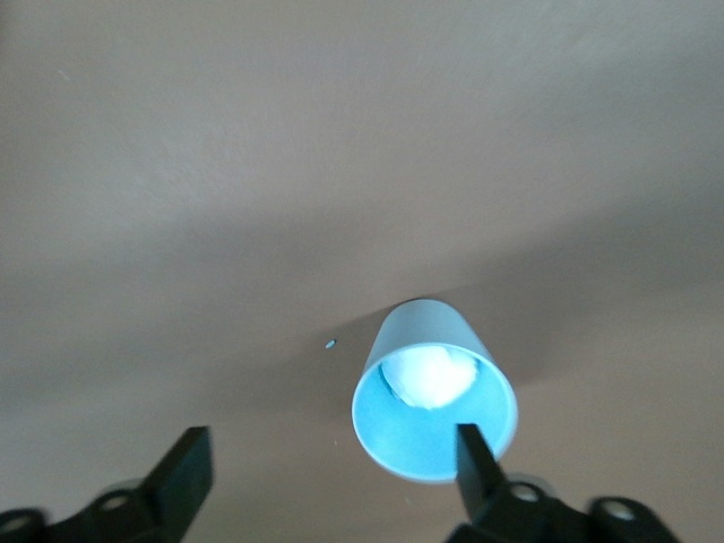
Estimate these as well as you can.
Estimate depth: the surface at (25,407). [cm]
34.0 cm
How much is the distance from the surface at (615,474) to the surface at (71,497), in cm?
43.3 cm
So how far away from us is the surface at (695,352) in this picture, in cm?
27.6 cm
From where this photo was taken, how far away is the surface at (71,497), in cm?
36.6 cm
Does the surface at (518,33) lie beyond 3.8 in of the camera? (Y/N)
Y
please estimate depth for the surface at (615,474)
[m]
0.310 m
